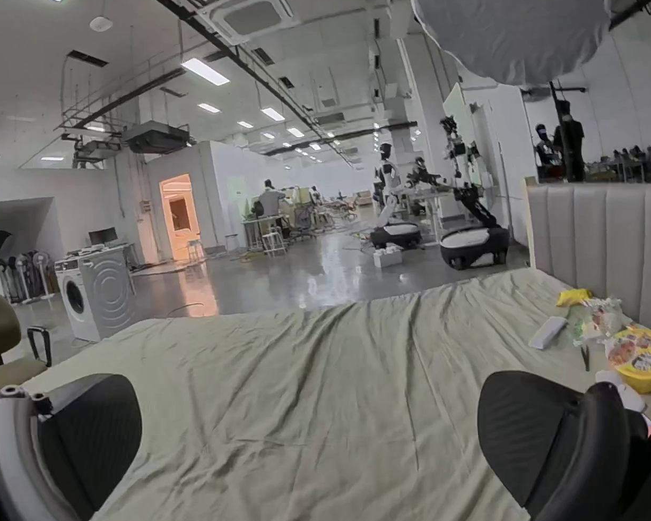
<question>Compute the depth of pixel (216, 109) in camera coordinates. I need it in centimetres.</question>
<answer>Approximately 756.3 cm.</answer>
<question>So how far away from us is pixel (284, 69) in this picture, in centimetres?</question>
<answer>Its depth is about 734.2 cm.</answer>
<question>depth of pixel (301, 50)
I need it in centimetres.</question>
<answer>About 659.8 cm from the camera.</answer>
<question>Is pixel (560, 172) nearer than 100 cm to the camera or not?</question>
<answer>Nope.</answer>
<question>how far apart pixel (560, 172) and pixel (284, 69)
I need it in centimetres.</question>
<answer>The distance is about 749.8 cm.</answer>
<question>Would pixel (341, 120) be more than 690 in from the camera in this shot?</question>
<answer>Nope.</answer>
